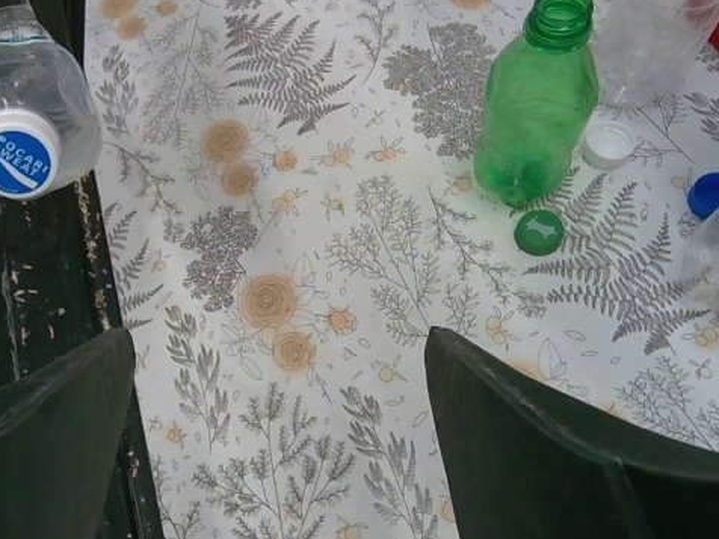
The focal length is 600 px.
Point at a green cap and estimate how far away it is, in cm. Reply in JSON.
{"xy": [541, 230], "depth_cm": 39.0}
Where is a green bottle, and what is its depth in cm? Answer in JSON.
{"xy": [544, 86], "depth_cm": 30.7}
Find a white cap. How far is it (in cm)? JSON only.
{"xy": [17, 145], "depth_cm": 21.4}
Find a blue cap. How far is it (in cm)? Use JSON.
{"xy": [715, 187], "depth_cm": 37.8}
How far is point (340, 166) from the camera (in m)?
0.454
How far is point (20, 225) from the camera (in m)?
0.500
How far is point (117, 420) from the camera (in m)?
0.136
